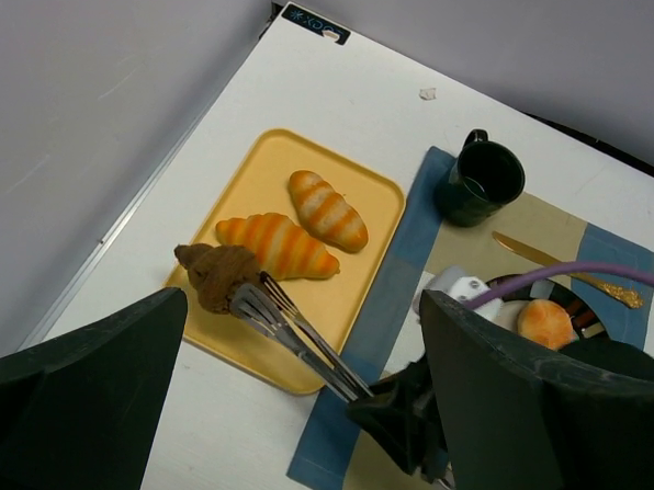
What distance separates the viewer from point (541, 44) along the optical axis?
1.992ft

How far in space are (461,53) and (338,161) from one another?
0.875 feet

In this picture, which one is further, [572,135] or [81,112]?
[572,135]

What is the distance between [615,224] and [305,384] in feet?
1.68

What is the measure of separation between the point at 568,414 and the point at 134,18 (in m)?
0.51

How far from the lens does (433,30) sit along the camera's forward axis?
64.8cm

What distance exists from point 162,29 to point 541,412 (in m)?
0.54

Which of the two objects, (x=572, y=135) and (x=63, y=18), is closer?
(x=63, y=18)

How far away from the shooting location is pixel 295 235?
514 mm

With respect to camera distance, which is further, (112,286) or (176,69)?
(176,69)

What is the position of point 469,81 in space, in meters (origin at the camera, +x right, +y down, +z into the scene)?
(0.229, -0.264, 0.700)

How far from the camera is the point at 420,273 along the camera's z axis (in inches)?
22.23

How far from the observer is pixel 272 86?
25.05 inches

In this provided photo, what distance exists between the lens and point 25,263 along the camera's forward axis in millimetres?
446

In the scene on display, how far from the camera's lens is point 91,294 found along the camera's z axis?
49.6 centimetres

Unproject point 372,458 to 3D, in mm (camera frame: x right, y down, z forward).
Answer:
(51, 238, 475)

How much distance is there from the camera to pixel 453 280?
0.988 ft

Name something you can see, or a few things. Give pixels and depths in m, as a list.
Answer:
- round pale-golden bun [544, 321]: 0.521 m
- dark brown chunk [217, 277]: 0.391 m
- yellow tray [352, 302]: 0.538 m
- dark green mug [481, 183]: 0.598 m
